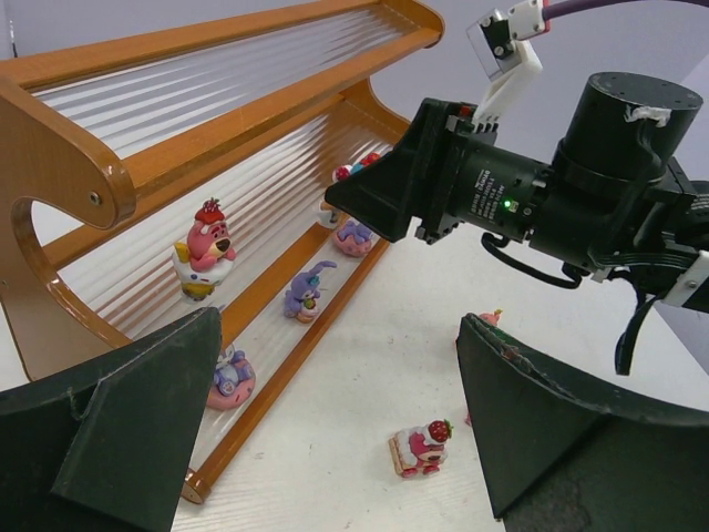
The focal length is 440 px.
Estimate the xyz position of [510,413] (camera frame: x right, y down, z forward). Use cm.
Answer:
(3.6, 3.3, 9.9)

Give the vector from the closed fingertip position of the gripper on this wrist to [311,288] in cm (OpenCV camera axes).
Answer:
(-4.2, 0.3, 36.1)

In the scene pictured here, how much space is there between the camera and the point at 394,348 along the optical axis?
56.2cm

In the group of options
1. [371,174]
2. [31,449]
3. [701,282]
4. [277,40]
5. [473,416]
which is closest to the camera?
[31,449]

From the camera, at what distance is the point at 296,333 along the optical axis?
523mm

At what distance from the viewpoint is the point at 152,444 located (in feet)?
0.33

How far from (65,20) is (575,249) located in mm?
740

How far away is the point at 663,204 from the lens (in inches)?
9.85

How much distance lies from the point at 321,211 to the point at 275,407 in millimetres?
214

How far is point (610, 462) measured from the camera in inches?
2.38

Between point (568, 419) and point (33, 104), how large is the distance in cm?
22.1

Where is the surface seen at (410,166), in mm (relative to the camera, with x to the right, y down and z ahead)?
(41, -72, 303)

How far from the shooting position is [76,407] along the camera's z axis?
0.07 meters

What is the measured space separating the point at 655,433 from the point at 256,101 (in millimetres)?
271

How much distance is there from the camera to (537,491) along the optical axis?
8.5 cm

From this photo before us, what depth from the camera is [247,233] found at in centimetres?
39.5

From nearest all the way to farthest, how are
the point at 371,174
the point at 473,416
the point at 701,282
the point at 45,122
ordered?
the point at 473,416 < the point at 45,122 < the point at 701,282 < the point at 371,174

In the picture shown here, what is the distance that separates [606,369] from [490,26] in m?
0.61

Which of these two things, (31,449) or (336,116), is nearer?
(31,449)

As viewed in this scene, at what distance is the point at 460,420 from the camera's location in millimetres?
525

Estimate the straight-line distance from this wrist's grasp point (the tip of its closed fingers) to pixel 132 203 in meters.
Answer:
0.11

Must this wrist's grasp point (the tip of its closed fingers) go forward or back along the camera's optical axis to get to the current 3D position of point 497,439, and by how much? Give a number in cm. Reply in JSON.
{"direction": "back", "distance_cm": 4.2}

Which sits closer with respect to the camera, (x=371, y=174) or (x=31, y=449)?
(x=31, y=449)

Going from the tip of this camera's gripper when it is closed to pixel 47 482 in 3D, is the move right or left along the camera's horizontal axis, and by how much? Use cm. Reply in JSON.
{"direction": "left", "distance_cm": 4.2}

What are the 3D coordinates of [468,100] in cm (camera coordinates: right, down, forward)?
(22.8, -33.6, 85.3)

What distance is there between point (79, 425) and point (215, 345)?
2.78 inches
